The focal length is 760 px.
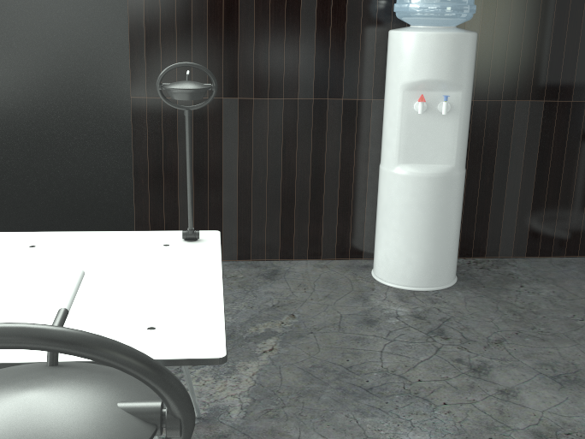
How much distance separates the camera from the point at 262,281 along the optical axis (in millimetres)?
3814

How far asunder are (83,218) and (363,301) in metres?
1.53

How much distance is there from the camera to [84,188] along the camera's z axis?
3.91 metres

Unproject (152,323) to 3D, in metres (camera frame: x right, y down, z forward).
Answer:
(-0.31, 0.23, 1.67)

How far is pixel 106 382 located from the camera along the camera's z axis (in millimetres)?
382

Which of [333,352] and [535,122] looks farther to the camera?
[535,122]

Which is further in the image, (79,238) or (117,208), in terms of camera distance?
(117,208)

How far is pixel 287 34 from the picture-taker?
12.4ft

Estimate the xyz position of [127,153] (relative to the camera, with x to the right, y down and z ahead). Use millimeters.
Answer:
(-850, -339, 3872)

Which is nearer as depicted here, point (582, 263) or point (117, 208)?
point (117, 208)

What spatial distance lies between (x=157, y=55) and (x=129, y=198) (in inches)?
30.1

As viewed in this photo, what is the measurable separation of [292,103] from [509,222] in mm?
1381

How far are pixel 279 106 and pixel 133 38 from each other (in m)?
0.80

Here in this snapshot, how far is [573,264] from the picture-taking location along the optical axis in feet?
13.7

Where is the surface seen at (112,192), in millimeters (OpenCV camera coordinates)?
(-937, -138, 3930)

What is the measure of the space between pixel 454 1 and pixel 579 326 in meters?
1.54

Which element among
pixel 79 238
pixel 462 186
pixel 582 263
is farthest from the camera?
pixel 582 263

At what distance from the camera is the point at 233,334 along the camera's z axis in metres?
3.21

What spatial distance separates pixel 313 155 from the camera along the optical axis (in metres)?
3.96

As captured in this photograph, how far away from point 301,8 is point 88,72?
1.11 metres

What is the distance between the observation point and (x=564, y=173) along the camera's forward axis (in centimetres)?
414

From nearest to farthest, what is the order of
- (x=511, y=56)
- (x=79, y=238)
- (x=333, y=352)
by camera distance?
(x=79, y=238) < (x=333, y=352) < (x=511, y=56)

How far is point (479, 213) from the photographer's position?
417cm
